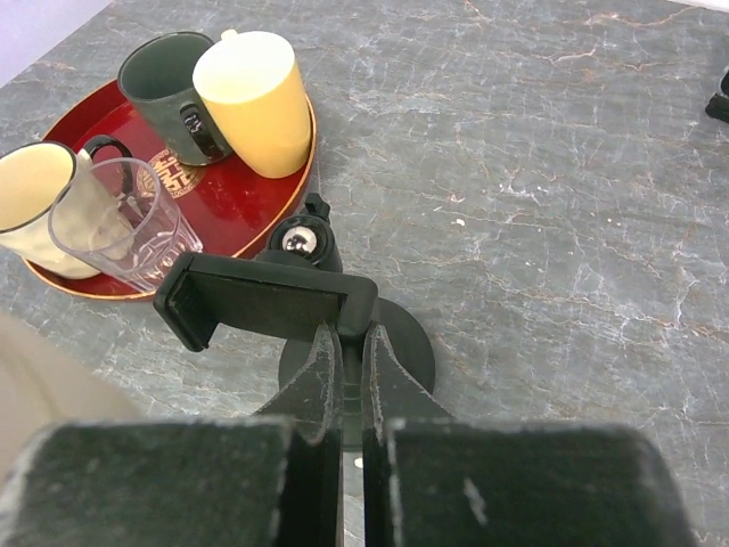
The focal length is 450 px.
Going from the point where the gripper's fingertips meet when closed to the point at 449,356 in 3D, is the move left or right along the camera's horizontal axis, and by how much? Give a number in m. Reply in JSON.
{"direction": "right", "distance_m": 0.065}

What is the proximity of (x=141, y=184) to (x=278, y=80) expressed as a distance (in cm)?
13.3

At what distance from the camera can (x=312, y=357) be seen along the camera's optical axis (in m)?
0.113

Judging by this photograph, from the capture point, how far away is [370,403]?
0.282 ft

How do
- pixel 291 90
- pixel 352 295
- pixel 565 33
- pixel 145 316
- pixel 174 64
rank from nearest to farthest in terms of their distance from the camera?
1. pixel 352 295
2. pixel 291 90
3. pixel 145 316
4. pixel 174 64
5. pixel 565 33

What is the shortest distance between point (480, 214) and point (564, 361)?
0.445 feet

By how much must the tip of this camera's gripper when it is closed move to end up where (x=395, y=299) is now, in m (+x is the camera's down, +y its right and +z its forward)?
(-0.001, 0.028, 0.199)

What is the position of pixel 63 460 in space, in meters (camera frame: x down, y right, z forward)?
(0.014, -0.022, 0.033)

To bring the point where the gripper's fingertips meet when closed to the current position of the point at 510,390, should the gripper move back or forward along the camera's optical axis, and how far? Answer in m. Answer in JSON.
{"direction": "forward", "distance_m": 0.156}

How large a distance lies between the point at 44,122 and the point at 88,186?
265 mm

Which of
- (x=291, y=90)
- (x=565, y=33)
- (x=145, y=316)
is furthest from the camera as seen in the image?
(x=565, y=33)

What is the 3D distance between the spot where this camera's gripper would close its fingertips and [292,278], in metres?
0.029

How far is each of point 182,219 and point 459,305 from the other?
228mm

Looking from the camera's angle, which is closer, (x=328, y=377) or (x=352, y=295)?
(x=328, y=377)

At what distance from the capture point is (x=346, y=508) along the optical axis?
0.283 m

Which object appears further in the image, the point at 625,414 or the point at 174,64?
the point at 174,64

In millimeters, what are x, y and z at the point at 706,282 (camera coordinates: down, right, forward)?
(6, 250, 320)

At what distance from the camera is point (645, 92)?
1.346ft

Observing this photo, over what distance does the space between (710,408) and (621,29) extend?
38.3 cm

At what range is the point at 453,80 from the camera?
0.453 m

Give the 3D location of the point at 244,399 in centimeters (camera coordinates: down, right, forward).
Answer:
(9.2, -8.7, 32.8)

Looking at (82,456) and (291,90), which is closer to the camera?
(82,456)

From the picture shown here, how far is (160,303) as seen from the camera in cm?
15.5

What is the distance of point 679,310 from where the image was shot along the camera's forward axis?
313 mm

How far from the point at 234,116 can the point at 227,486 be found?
345mm

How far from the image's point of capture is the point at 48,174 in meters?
0.363

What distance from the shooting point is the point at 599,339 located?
31.2 cm
